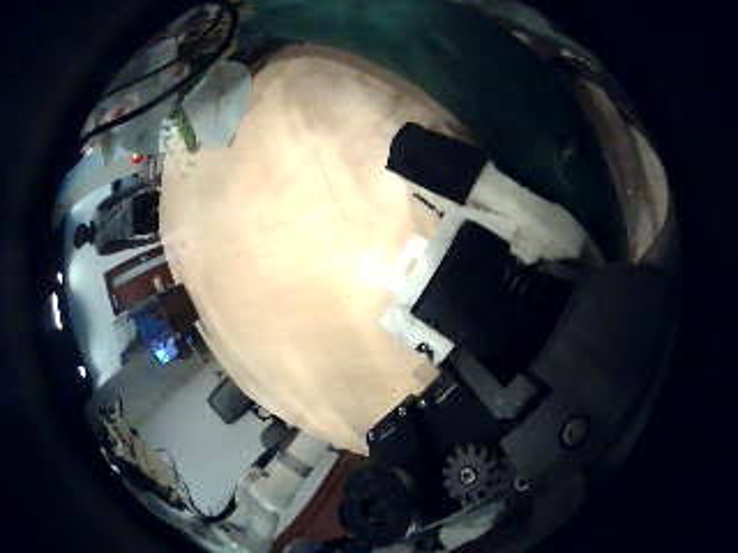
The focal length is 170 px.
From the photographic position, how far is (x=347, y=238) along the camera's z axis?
0.253 feet

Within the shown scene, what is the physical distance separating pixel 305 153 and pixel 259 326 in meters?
0.160

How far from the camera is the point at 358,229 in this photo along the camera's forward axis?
0.073 metres

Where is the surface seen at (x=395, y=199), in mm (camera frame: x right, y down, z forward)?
(12, -28, 62)

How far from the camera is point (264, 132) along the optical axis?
0.073 metres

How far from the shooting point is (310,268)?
0.307 feet

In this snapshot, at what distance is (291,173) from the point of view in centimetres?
7.6

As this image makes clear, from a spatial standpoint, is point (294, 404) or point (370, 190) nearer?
point (370, 190)

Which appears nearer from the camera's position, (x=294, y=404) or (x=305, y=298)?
(x=305, y=298)

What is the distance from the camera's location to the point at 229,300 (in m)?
0.172

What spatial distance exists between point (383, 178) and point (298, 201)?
45 mm

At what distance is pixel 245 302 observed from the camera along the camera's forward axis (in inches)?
5.92

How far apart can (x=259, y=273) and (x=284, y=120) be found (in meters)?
0.101

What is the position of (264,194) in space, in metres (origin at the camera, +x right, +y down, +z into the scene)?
(-0.059, -0.046, 0.089)

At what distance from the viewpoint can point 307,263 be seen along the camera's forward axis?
9.3cm

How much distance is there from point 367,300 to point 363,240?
3.0cm

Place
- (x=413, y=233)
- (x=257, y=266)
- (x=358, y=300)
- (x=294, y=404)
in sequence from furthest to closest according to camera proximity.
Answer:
(x=294, y=404) → (x=257, y=266) → (x=358, y=300) → (x=413, y=233)

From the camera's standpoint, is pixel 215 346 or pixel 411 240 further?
pixel 215 346

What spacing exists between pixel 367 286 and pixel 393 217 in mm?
34

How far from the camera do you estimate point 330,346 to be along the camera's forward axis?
0.373ft

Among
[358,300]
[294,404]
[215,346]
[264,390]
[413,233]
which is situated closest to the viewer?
[413,233]

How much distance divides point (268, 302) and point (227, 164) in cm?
11.4

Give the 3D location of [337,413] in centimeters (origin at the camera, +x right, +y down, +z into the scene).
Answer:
(-3.0, 16.5, 16.7)
